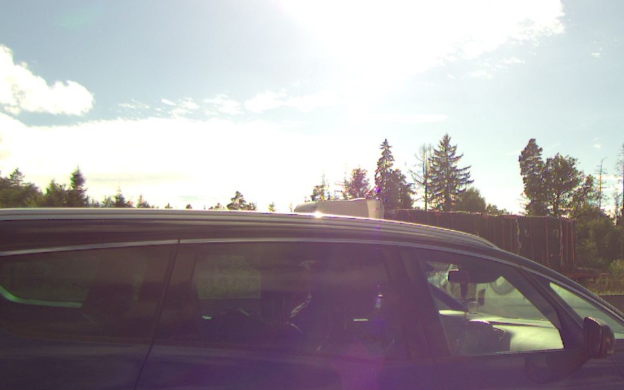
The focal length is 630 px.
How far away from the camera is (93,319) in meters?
1.96

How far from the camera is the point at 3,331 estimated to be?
2.63 metres

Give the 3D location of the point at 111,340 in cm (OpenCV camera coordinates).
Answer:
(-57, 40, 183)

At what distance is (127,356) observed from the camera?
6.04 feet

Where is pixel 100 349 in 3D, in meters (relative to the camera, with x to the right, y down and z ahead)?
(-0.60, 0.43, 1.85)

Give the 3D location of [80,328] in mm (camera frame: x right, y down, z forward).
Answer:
(-670, 380, 1889)

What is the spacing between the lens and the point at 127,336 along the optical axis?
1889 mm

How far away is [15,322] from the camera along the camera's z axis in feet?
8.95

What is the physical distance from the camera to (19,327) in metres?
2.71

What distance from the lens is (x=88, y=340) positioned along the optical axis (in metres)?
1.89

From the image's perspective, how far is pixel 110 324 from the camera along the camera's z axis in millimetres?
1947

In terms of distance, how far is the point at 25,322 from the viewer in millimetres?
2720
